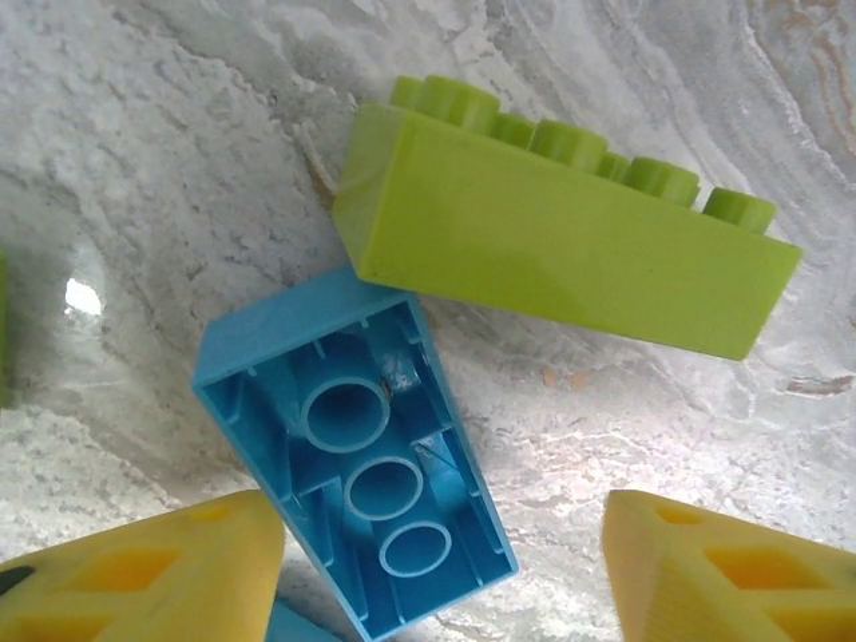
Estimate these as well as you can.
If the robot picked up the blue brick located at <318, 377>, would it need to carry it left or right to reach the lime brick located at <468, 201>?
right
Up or down in the image: which way must the blue brick located at <318, 377> move to reach the lime brick located at <468, 201>?
up
